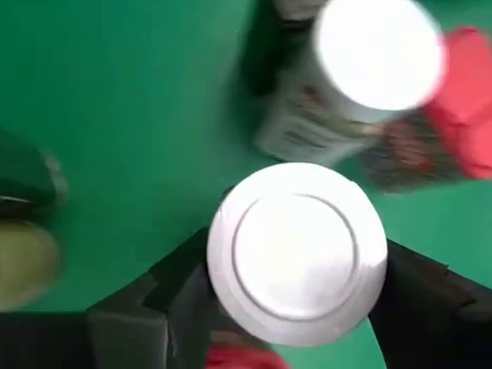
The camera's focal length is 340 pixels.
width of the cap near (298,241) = 44 millimetres
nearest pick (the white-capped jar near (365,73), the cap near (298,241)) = The cap
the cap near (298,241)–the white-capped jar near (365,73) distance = 65 millimetres
